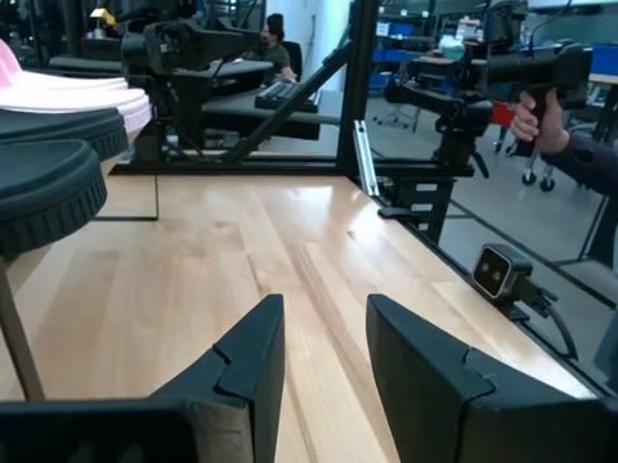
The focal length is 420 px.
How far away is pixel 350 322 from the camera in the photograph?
1.307 ft

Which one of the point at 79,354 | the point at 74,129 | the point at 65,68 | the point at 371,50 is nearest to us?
the point at 74,129

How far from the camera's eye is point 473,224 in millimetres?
3438

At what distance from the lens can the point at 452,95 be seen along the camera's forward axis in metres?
0.935

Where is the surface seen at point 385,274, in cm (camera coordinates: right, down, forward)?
(8.9, 5.1, 49.4)

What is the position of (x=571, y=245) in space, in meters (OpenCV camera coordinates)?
(1.977, 0.103, 3.237)

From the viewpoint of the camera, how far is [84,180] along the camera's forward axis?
6.08 inches

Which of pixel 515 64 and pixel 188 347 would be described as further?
pixel 515 64

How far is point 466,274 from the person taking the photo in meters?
0.514

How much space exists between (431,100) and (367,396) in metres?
0.829

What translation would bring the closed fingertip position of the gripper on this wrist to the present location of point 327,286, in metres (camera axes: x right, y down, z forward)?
(0.016, 0.040, 0.347)

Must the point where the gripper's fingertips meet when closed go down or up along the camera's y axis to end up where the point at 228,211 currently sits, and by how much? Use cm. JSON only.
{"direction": "up", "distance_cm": 5.0}

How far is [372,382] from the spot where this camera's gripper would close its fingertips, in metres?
0.246

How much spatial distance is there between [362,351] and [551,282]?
2.848 meters

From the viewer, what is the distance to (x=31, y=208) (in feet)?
0.440

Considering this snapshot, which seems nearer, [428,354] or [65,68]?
[428,354]

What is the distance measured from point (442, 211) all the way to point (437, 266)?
1.563 feet

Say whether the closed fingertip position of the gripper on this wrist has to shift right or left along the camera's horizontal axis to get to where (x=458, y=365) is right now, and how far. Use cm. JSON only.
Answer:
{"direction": "right", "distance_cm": 2.0}

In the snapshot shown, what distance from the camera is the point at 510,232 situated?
336.2 centimetres

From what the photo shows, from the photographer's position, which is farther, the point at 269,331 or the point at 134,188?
the point at 134,188

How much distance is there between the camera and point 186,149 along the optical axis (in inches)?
33.13

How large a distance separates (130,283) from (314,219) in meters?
0.292

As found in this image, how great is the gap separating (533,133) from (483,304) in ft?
1.416

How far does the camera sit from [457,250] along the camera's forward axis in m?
2.968

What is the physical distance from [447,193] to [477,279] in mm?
511

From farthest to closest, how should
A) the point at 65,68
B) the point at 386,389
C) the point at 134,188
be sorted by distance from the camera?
1. the point at 65,68
2. the point at 134,188
3. the point at 386,389

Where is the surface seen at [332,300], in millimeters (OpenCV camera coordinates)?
(24, 71, 430)
